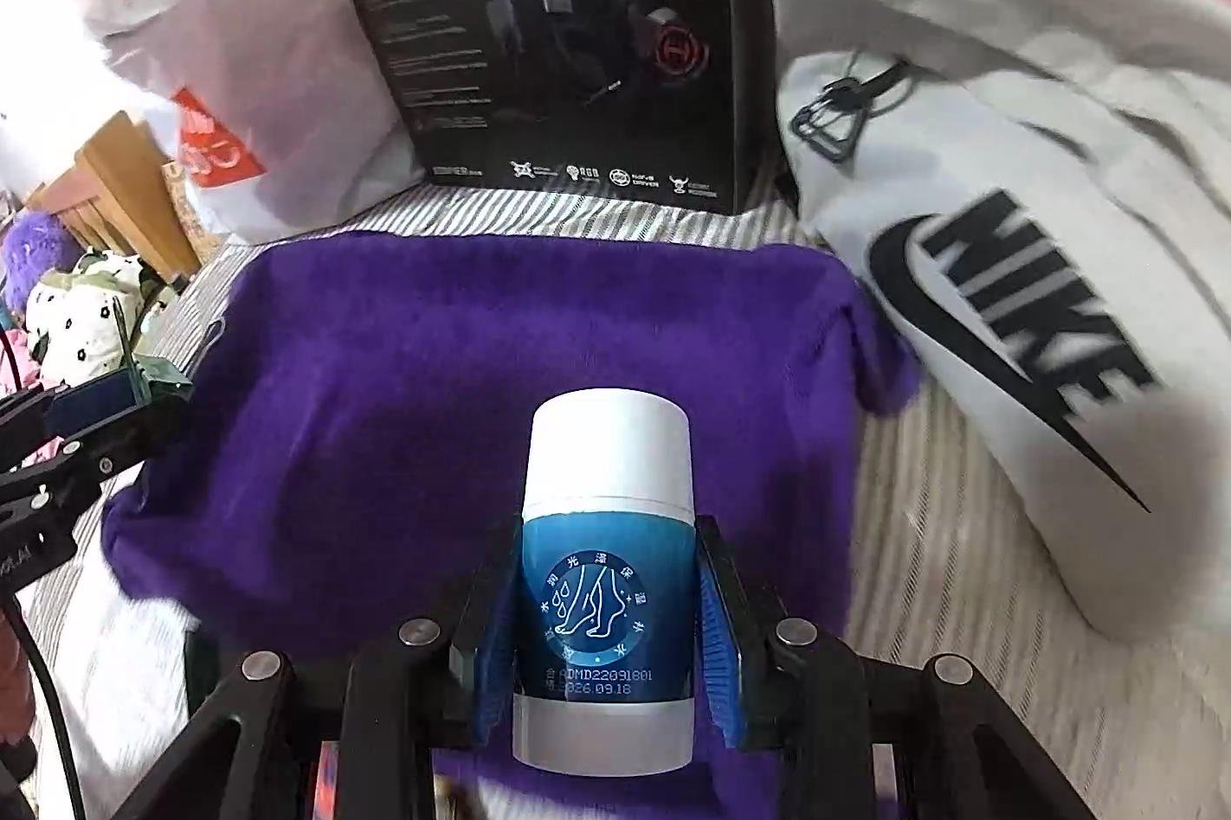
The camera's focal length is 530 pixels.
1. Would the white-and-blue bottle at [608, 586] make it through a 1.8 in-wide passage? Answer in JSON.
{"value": true}
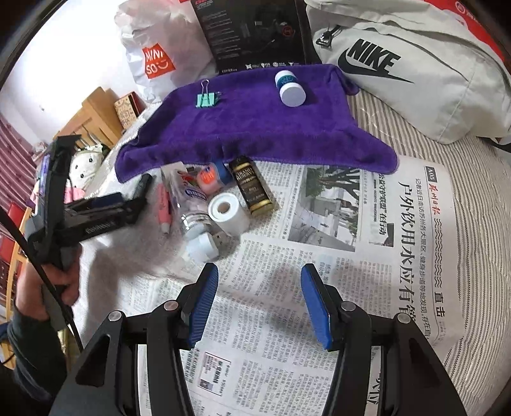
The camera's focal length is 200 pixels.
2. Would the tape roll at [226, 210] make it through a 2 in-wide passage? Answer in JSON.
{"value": true}
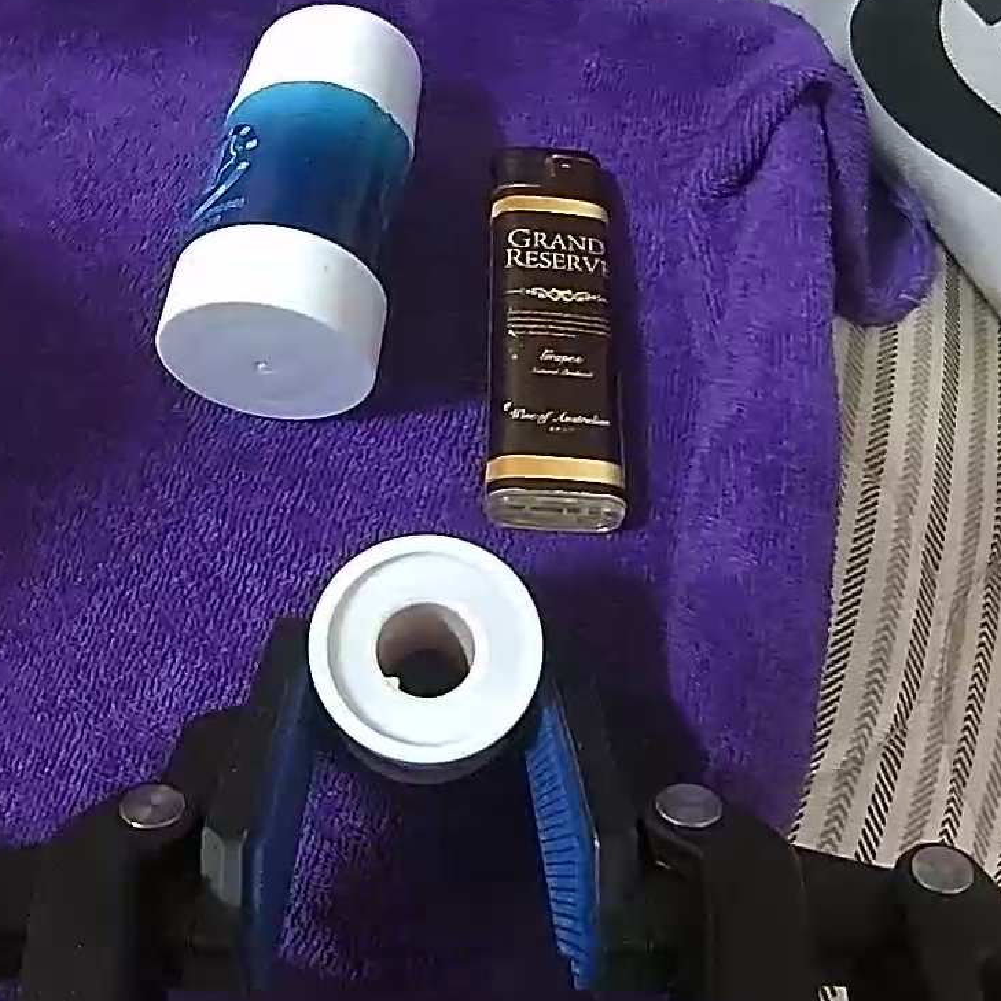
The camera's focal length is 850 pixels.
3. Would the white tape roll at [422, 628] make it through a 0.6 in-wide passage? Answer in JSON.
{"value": false}
